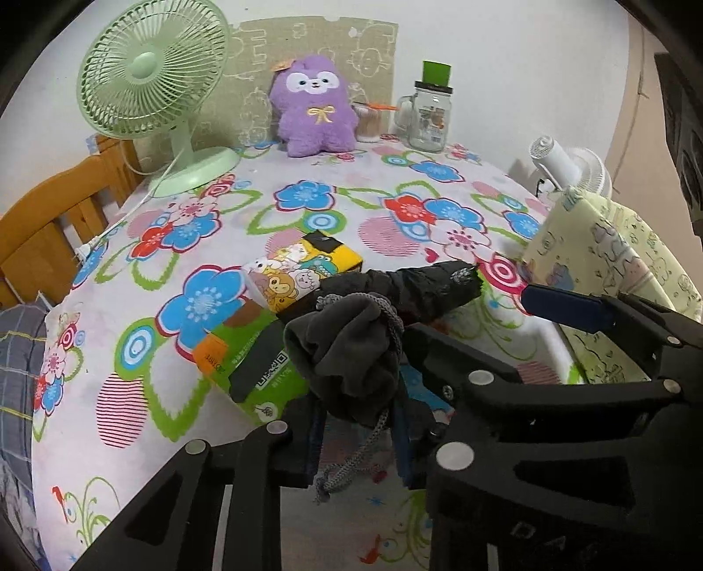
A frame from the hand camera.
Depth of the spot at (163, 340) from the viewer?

The camera is 16.5 centimeters from the spot at (163, 340).

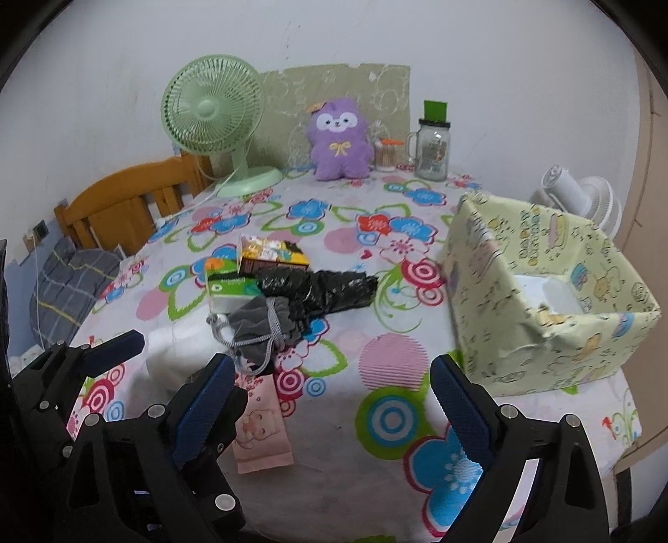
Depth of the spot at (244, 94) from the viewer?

The camera is 35.8 centimeters from the spot at (244, 94).

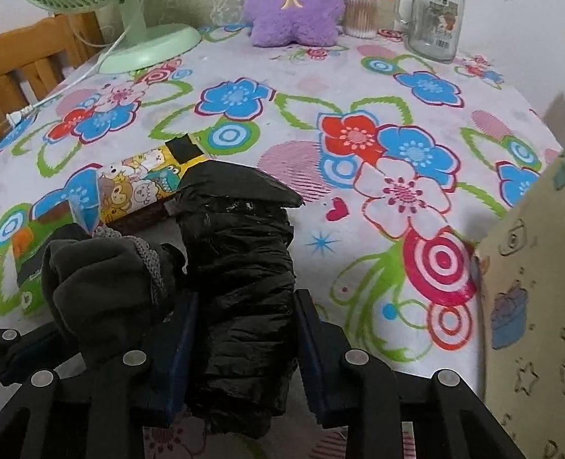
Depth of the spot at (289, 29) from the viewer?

The camera is 34.9 centimeters from the spot at (289, 29).

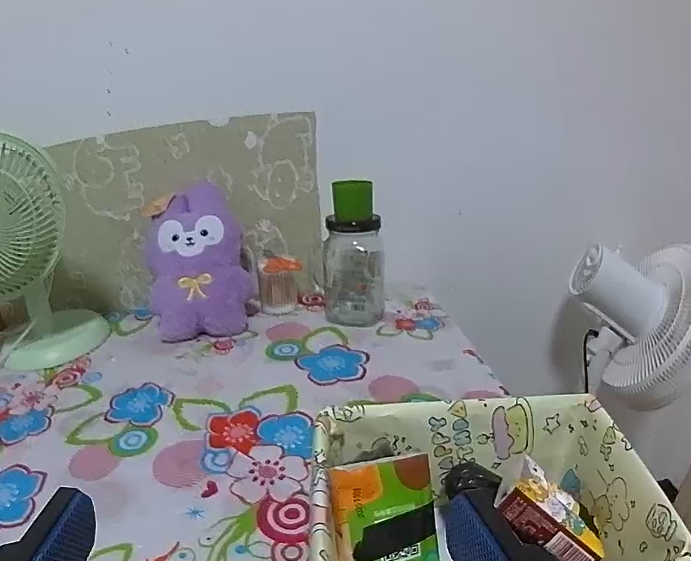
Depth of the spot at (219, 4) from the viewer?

The camera is 62.3 centimeters from the spot at (219, 4).

